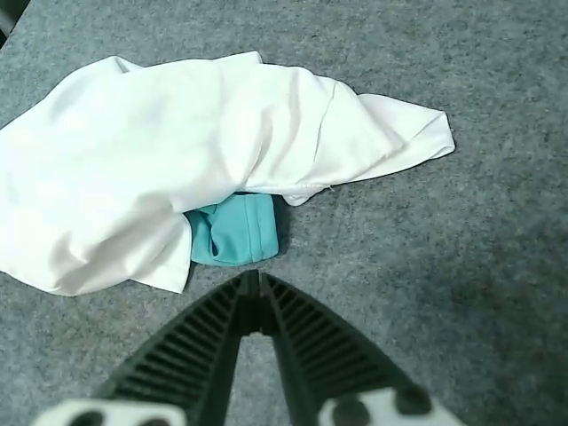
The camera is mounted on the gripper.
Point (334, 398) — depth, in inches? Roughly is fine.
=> Depth: 3in.
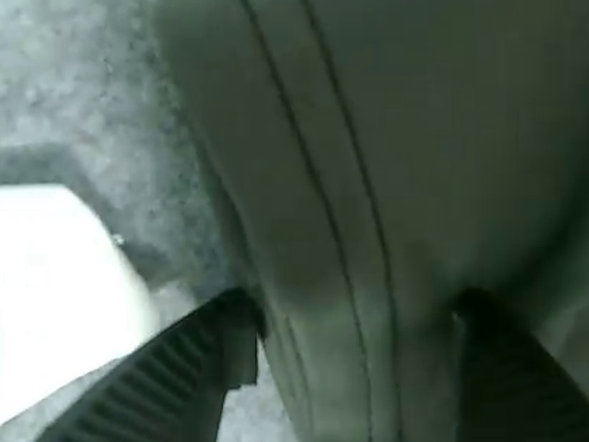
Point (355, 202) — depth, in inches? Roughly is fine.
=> Depth: 4in.
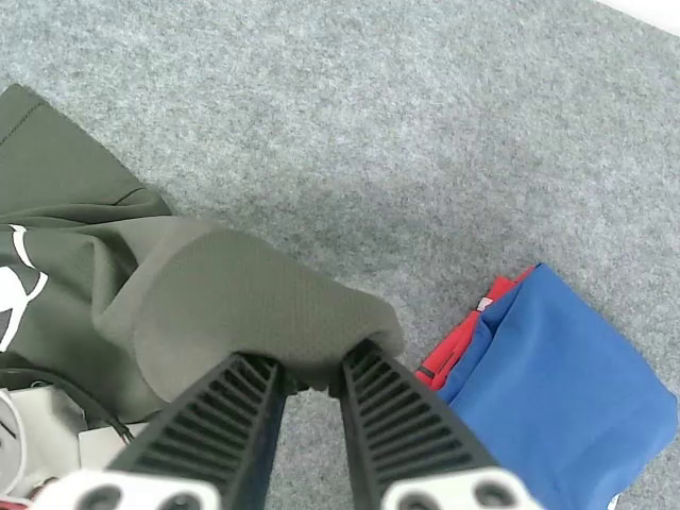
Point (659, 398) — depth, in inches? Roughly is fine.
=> Depth: 12in.
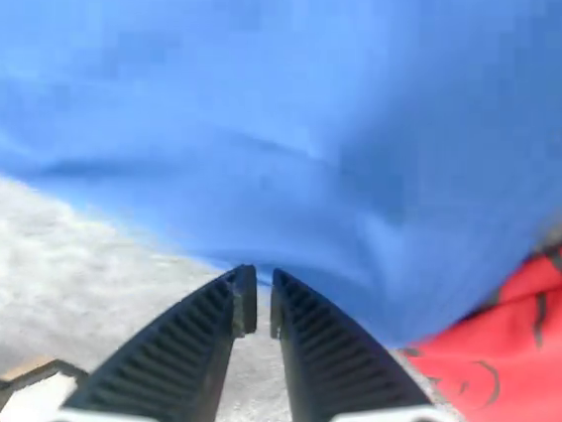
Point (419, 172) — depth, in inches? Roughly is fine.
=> Depth: 6in.
